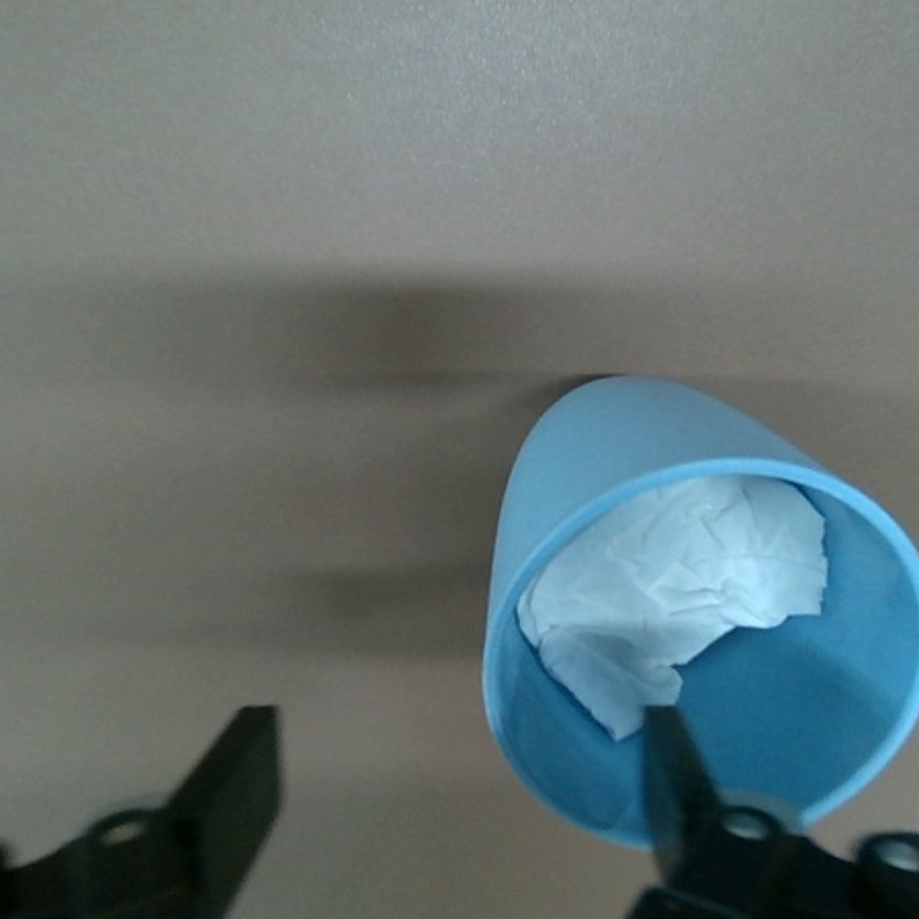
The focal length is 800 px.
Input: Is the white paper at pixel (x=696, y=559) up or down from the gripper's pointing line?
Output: Go up.
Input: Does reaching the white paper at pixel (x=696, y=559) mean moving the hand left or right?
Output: Right, no doubt.
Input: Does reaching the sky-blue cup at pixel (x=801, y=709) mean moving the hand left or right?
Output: Right, no doubt.
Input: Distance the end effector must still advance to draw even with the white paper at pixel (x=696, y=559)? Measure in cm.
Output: Something like 2.3 cm.
